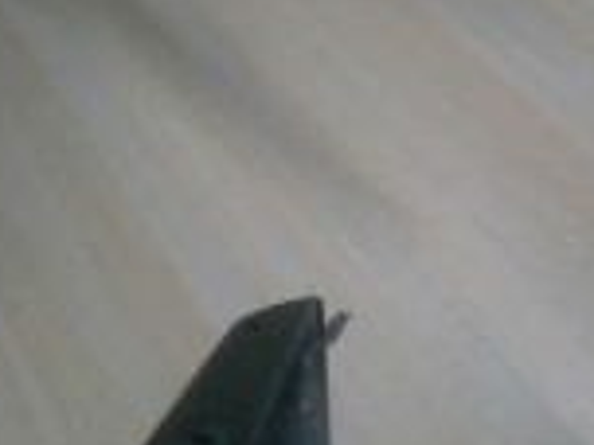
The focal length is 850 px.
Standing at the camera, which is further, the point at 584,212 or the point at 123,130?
the point at 123,130

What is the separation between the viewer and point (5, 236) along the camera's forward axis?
19.0cm

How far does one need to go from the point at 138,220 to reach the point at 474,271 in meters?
0.071

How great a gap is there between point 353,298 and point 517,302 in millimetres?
31

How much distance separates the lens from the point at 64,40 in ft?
0.730

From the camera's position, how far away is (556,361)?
0.144m

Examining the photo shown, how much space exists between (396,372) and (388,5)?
97 mm

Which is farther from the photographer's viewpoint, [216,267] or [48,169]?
[48,169]

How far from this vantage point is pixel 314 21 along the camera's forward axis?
209 mm

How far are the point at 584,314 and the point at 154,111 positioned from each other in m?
0.107

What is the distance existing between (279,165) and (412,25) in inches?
1.91

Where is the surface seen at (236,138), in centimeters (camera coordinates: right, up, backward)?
(-1.2, 1.8, -19.2)

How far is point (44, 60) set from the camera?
220 mm

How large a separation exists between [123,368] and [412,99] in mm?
82

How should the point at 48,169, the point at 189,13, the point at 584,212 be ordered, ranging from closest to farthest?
the point at 584,212 < the point at 48,169 < the point at 189,13

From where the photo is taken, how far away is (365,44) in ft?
0.659

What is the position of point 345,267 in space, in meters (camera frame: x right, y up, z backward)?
(0.010, -0.009, -0.166)

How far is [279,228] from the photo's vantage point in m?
0.175

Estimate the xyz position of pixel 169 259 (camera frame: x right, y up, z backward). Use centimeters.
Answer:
(-2.4, -0.8, -17.6)

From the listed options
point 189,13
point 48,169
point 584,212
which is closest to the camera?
point 584,212

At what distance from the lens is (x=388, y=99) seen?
0.189 m

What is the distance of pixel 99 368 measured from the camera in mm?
165
